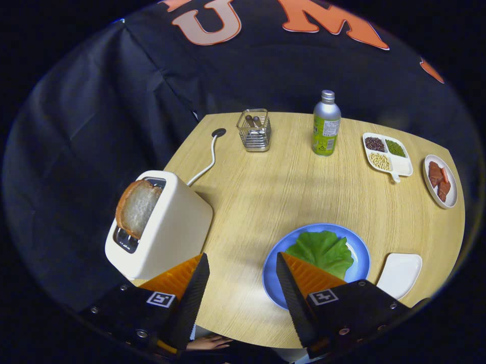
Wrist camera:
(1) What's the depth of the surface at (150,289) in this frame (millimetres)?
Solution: Roughly 68 millimetres.
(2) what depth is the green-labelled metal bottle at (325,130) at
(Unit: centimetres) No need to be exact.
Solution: It's 32 centimetres away.
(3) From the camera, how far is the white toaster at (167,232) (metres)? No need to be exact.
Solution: Around 0.23 metres.
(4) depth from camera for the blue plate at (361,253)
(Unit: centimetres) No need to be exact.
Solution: About 22 centimetres from the camera.
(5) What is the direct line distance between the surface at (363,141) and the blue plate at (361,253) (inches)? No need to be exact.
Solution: Roughly 14 inches.
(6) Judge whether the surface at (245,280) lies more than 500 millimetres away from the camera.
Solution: no
